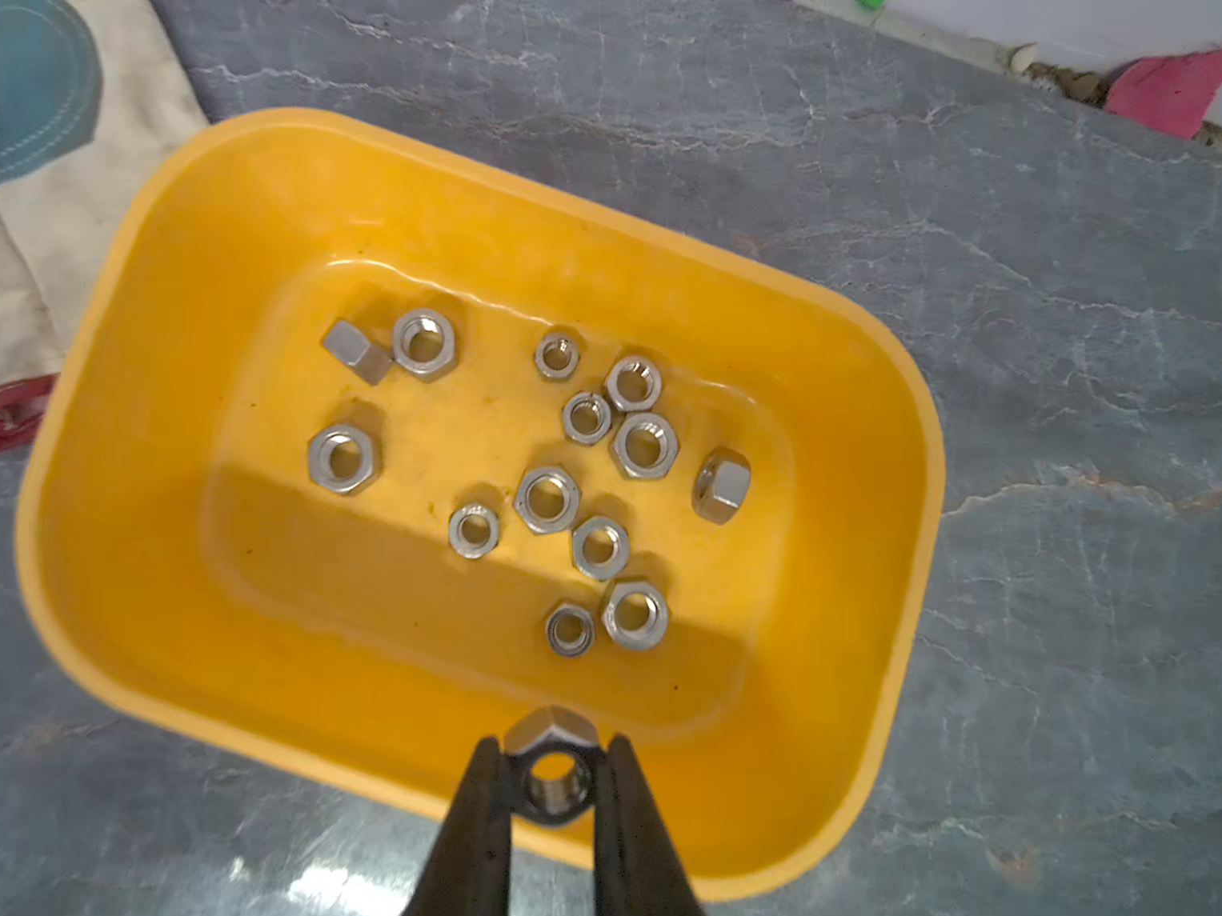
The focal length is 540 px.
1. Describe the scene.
A yellow plastic bin sits on a gray, veined surface with silver hex nuts of different sizes scattered inside. A dark gripper holds another nut over the near side of the bin. Part of a cream cloth item with a blue patch is visible at the upper left.
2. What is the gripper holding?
A metal hex nut
3. Depth of the storage box located at column 172, row 200 from the viewer?
6.2 in.
4. Let me know the length of the storage box located at column 172, row 200.
9.8 in.
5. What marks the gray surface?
Thin, pale, marble-like veins
